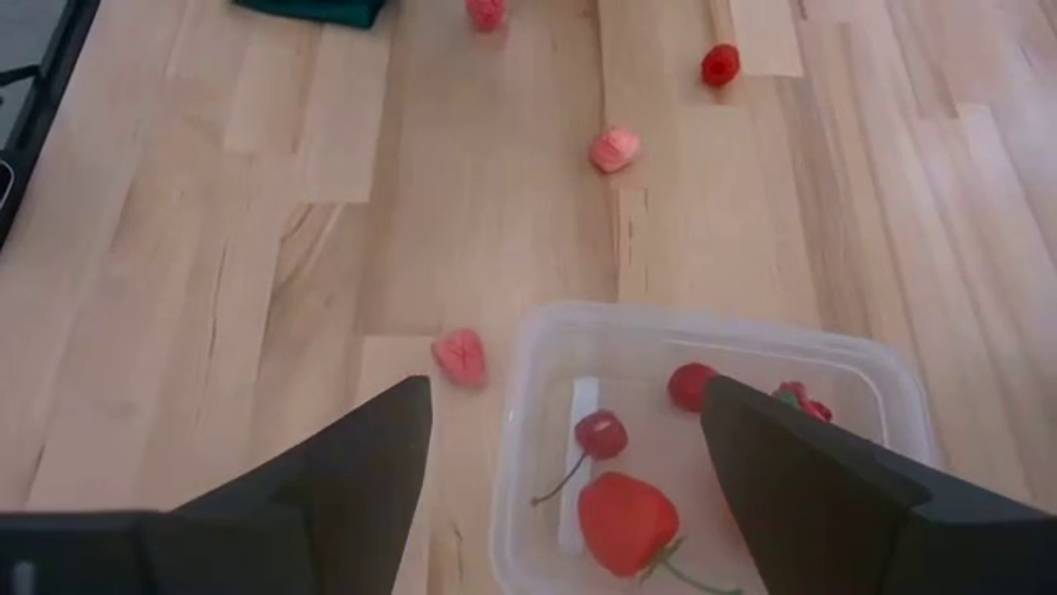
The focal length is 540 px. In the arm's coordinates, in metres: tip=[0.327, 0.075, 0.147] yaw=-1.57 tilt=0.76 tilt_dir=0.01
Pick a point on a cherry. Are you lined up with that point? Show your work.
Cherry: at (598, 433)
Spot straight below the gripper: (550, 471)
Error right in the image ≈ 0.022 m
Error up in the image ≈ 0.016 m
Image right, in the arm's axes = (cos(yaw), sin(yaw)) = (cos(-1.57), sin(-1.57)) = (0.001, -1.000)
Image up, in the arm's axes = (-sin(yaw), cos(yaw)) = (1.000, 0.001)
Move = error right × image right + error up × image up = 0.022 × (0.001, -1.000) + 0.016 × (1.000, 0.001) = (0.016, -0.022) m
Goal = tip + move = (0.327, 0.075) + (0.016, -0.022) = (0.343, 0.053) m
Length of the move = √(0.016² + (-0.022)²) = 0.027 m
Lined up (within 0.02 m)? 0.027 ≥ 0.02, so no
